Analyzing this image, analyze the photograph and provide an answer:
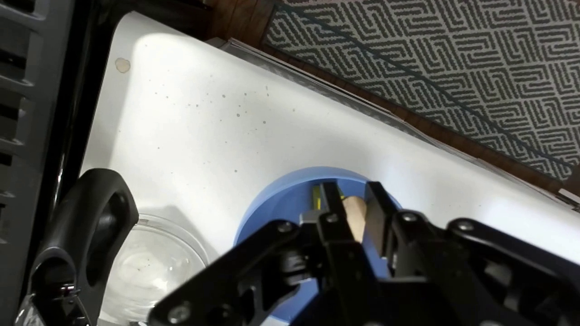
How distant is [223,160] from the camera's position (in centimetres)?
33.2

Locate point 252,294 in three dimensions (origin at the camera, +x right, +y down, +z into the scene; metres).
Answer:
(-0.012, 0.038, 0.098)

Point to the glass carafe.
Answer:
(152,266)

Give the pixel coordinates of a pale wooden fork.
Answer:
(355, 215)

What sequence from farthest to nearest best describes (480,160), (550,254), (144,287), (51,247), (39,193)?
(480,160)
(144,287)
(39,193)
(51,247)
(550,254)

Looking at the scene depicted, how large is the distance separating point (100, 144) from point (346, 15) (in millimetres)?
1047

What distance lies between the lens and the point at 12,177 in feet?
0.937

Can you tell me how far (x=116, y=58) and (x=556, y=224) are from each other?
522mm

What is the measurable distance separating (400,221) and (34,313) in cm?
24.2

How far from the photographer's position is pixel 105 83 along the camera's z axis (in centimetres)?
29.4

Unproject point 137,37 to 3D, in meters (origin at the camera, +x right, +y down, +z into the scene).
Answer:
(-0.131, -0.108, 0.282)

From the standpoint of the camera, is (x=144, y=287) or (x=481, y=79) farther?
(x=481, y=79)

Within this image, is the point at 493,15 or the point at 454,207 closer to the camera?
the point at 454,207

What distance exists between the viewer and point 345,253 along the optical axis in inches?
3.88

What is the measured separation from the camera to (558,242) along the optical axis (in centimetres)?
42.5

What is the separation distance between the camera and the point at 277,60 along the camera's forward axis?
1.045 meters

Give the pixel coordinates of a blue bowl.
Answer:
(258, 211)

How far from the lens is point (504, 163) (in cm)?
146.2

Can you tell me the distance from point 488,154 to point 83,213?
1.558 metres

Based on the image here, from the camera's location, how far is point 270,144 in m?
0.330
